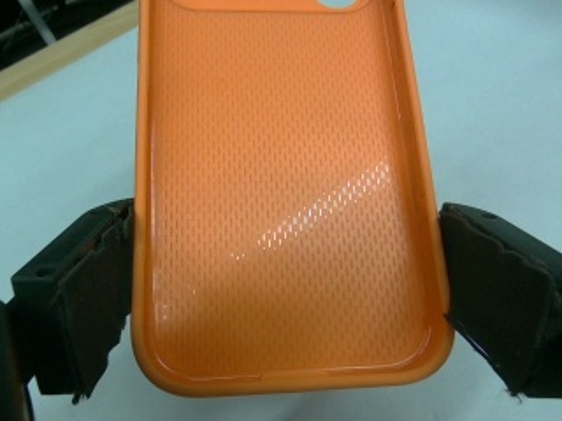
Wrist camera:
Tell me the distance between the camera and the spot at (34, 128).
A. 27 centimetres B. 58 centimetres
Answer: A.
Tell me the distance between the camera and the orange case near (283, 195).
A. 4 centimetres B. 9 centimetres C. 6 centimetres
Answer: B.
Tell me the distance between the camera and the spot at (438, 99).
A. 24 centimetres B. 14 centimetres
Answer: A.
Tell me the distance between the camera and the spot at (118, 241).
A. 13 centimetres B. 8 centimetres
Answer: B.
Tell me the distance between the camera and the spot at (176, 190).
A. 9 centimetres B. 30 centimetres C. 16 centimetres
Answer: A.
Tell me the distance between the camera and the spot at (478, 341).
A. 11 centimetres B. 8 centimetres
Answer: B.
